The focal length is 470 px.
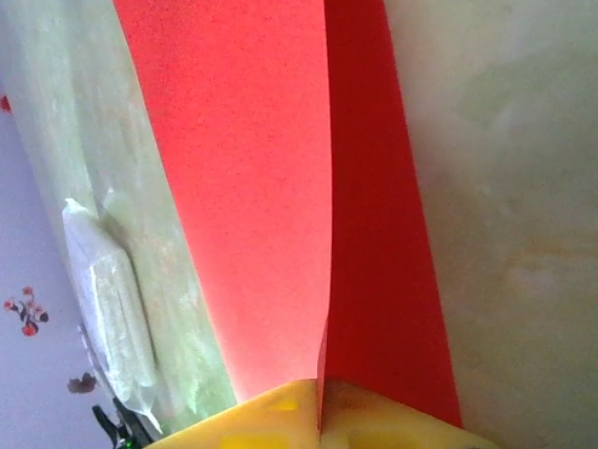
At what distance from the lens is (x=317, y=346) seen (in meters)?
0.11

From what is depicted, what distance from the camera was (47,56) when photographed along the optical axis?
270 millimetres

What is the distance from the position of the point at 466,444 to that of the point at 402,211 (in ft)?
0.11

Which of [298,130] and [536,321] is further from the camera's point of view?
[298,130]

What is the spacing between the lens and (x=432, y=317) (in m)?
0.07

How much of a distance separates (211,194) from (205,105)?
0.03 m

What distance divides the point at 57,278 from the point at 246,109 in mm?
654

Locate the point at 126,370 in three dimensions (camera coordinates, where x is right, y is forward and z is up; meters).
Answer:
(-0.097, 0.267, -0.082)

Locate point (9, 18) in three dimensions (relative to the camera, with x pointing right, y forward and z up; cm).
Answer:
(-21.3, 34.5, 15.1)

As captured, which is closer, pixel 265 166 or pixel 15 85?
pixel 265 166

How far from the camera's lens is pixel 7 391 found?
64.6cm

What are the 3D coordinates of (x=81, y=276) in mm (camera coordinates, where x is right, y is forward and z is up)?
(-119, 260, -28)

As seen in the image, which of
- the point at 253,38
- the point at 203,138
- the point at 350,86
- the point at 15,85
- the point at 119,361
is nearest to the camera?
the point at 350,86

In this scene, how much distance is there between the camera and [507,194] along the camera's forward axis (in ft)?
0.19

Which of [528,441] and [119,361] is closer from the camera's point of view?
[528,441]

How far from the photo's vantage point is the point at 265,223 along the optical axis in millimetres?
113

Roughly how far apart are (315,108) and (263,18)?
0.02 m

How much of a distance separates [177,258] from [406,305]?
12.4cm

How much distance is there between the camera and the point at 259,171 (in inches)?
4.20

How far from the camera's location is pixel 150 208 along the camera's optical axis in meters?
0.19

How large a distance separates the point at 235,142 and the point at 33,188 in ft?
2.04

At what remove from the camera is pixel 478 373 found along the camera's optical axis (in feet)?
0.23

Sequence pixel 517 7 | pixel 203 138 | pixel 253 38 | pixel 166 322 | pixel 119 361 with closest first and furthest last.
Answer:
pixel 517 7 < pixel 253 38 < pixel 203 138 < pixel 166 322 < pixel 119 361
